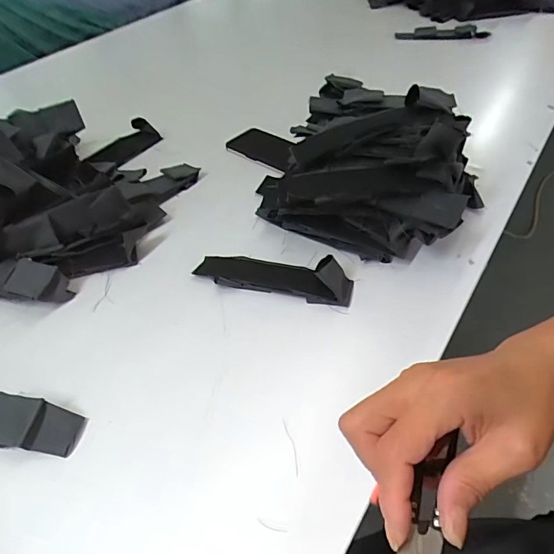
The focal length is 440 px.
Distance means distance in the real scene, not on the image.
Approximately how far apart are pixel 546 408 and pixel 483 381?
3.9 cm

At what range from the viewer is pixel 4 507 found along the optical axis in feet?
1.259

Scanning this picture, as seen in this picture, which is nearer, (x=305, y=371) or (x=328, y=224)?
(x=305, y=371)

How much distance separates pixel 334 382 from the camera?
1.474 feet

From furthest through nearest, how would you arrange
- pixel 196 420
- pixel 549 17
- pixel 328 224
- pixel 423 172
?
pixel 549 17 → pixel 328 224 → pixel 423 172 → pixel 196 420

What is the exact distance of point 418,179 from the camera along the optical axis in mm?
515

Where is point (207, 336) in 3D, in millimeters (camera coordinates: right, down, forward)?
(-80, 69, 506)

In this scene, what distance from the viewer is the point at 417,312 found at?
50.9 centimetres

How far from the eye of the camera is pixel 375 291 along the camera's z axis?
0.531 metres

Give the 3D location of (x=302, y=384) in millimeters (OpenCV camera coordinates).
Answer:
(26, 111, 456)

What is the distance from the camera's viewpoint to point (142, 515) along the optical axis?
0.376 meters

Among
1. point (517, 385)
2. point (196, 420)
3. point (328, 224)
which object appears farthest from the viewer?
point (328, 224)

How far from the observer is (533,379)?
220 millimetres

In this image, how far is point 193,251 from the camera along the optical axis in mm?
618

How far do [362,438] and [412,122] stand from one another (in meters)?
0.432

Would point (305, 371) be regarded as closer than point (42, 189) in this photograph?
Yes

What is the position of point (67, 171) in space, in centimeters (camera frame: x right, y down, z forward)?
(-30.7, -15.6, 64.8)

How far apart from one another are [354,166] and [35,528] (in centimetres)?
49.3

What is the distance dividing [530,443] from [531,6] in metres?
1.336

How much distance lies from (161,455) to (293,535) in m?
0.142

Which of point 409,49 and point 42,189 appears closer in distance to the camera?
point 42,189

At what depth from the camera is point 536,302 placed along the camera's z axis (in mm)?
1823

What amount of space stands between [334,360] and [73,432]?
0.883 ft
